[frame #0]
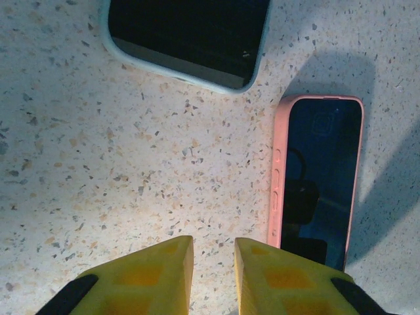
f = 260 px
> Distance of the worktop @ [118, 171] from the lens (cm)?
11.2 centimetres.
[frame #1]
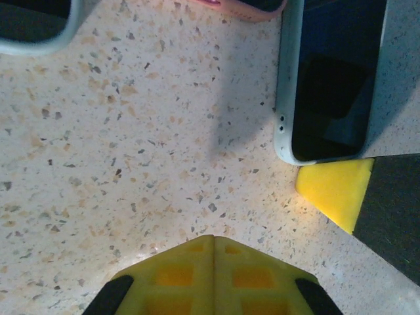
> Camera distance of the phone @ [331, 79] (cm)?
13.0 centimetres.
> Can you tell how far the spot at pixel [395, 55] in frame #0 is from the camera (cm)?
20.5 centimetres.
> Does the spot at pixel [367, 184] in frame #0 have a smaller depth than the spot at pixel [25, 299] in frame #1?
No.
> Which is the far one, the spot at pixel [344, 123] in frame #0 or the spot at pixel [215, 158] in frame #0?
The spot at pixel [344, 123] in frame #0.
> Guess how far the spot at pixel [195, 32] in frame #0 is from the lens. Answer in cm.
10.9 centimetres.
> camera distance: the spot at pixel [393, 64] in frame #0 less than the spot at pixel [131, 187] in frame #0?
No.
